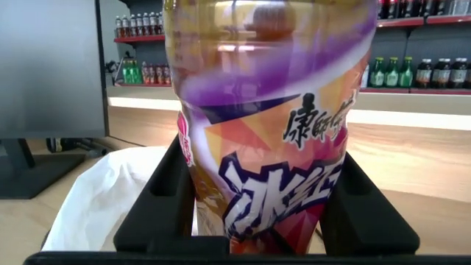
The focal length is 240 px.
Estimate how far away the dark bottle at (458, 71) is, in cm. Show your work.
True size ≈ 16.9 cm
Edges: (455, 87), (461, 58)
Size in the image = √((461 - 455)² + (87 - 58)²) = 30 px
Depth = focal length · true size / size in the image = 240 · 16.9 / 30 = 135.2 cm
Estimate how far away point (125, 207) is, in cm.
35.2
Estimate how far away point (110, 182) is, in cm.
33.2
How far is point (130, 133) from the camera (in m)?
0.660
